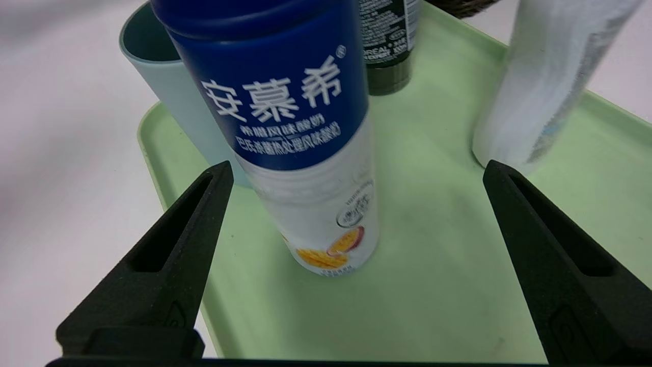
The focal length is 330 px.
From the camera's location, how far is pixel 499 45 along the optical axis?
25.9cm

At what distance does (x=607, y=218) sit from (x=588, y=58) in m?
0.103

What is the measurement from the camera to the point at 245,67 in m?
0.070

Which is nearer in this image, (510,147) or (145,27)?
(145,27)

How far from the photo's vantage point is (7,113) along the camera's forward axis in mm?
301

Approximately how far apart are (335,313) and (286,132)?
11.9 cm

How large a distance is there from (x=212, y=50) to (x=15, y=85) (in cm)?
39.1

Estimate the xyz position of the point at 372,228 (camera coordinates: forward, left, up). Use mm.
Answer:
(155, -20, -19)

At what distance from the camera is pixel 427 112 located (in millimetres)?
247

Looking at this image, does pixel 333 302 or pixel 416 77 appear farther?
pixel 416 77

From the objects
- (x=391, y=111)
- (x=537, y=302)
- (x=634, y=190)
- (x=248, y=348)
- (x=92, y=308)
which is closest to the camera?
(x=92, y=308)

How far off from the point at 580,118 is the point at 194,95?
0.793ft

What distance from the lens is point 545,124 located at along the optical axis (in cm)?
16.0

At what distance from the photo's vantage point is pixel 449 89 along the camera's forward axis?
0.258 metres

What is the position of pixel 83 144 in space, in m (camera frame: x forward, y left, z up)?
(0.268, 0.200, 0.035)

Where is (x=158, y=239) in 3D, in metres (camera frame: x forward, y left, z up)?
(0.087, 0.045, -0.014)

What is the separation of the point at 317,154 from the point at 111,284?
59 mm

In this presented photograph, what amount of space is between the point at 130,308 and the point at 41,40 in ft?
1.497

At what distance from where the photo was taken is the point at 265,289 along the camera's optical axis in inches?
7.25

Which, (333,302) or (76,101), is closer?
(333,302)

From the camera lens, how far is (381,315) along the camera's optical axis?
0.170 metres

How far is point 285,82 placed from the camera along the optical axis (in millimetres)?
74

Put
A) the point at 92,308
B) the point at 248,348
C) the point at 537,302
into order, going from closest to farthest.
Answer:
the point at 92,308 → the point at 537,302 → the point at 248,348
